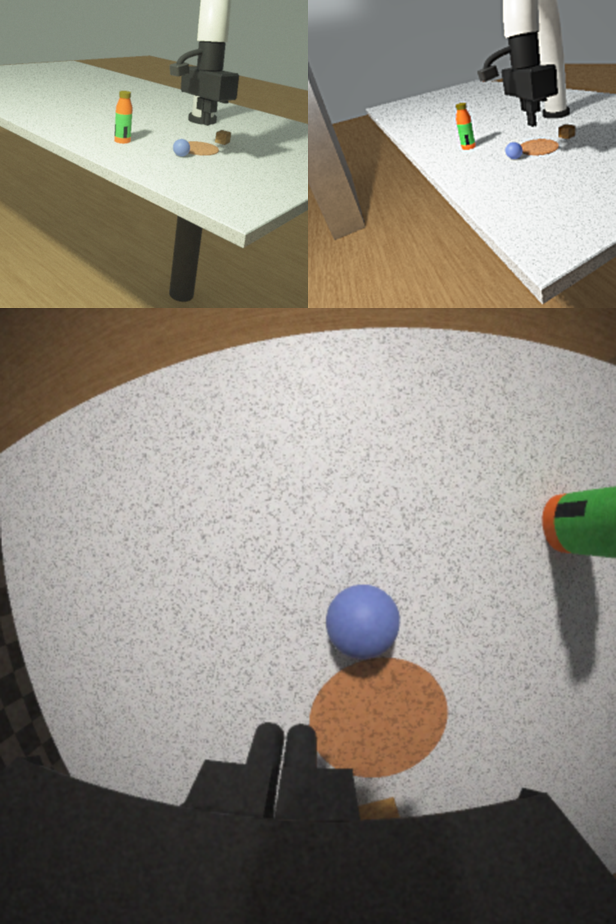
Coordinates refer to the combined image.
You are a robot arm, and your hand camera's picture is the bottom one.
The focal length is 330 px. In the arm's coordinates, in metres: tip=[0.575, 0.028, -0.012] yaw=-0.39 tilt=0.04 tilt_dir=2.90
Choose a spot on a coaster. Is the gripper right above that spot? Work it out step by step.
Coaster: at (378, 717)
Where the gripper would land: (302, 663)
Offset right in the image ≈ 0.055 m
Offset up in the image ≈ -0.036 m
Image right, in the arm's axes = (cos(yaw), sin(yaw)) = (cos(-0.39), sin(-0.39)) = (0.925, -0.380)
Image up, in the arm's axes = (-sin(yaw), cos(yaw)) = (0.380, 0.925)
Move = offset right × image right + offset up × image up = 0.055 × (0.925, -0.380) + (-0.036) × (0.380, 0.925) = (0.037, -0.054) m
Target = tip + move = (0.575, 0.028) + (0.037, -0.054) = (0.612, -0.026) m
Distance to move = √(0.037² + (-0.054)²) = 0.065 m
Lined up (within 0.02 m)? 0.065 ≥ 0.02, so no
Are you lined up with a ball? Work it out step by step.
Ball: at (362, 621)
Where the gripper would land: (302, 663)
Offset right in the image ≈ 0.034 m
Offset up in the image ≈ 0.042 m
Image right, in the arm's axes = (cos(yaw), sin(yaw)) = (cos(-0.39), sin(-0.39)) = (0.925, -0.380)
Image up, in the arm's axes = (-sin(yaw), cos(yaw)) = (0.380, 0.925)
Move = offset right × image right + offset up × image up = 0.034 × (0.925, -0.380) + 0.042 × (0.380, 0.925) = (0.047, 0.026) m
Target = tip + move = (0.575, 0.028) + (0.047, 0.026) = (0.622, 0.054) m
Distance to move = √(0.047² + 0.026²) = 0.054 m
Lined up (within 0.02 m)? 0.054 ≥ 0.02, so no
